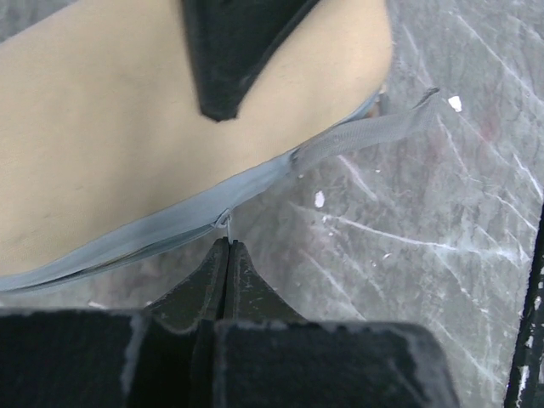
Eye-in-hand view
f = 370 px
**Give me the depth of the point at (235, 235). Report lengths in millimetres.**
Somewhere near 177 millimeters.

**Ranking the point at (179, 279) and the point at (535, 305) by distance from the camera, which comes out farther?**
Farther: the point at (535, 305)

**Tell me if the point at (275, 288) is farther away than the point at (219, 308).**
Yes

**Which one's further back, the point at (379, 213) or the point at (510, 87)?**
The point at (510, 87), I'd say.

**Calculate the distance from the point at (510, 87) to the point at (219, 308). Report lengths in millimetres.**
About 243 millimeters.

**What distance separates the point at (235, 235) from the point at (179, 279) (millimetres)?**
I get 33 millimeters.

